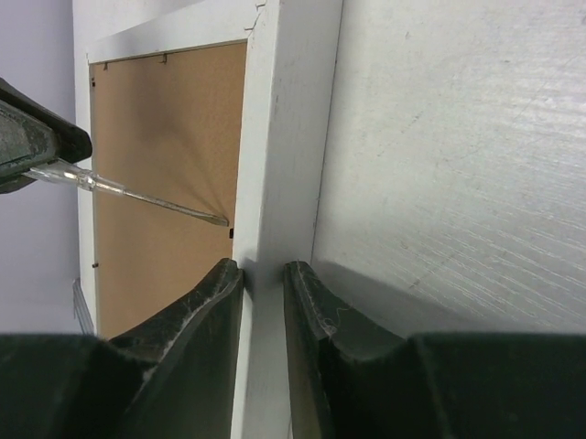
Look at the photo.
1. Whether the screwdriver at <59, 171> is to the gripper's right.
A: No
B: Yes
A
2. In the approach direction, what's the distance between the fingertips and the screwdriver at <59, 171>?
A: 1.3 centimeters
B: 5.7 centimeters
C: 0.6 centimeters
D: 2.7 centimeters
B
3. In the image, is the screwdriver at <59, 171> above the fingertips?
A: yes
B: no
A
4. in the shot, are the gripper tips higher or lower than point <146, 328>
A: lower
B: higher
B
